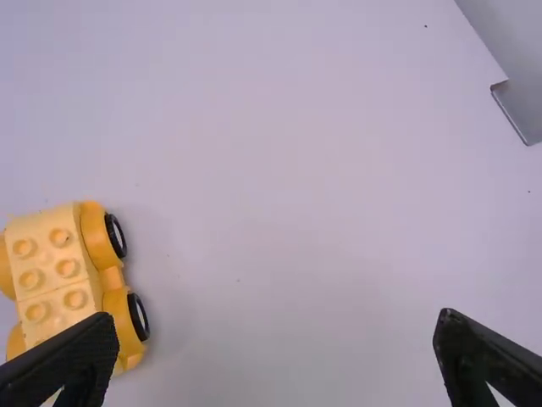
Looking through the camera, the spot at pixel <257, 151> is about 24.1 cm away.
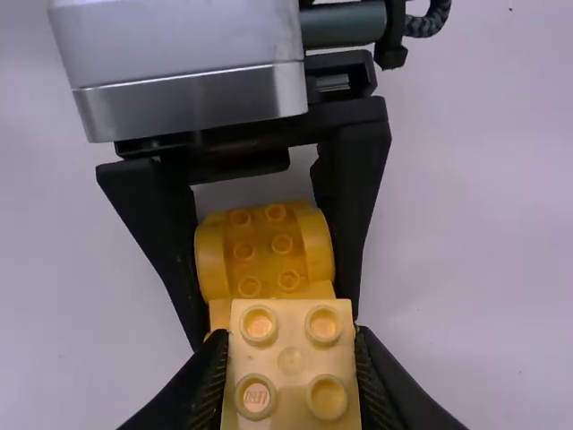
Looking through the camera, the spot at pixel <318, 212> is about 12.7 cm away.
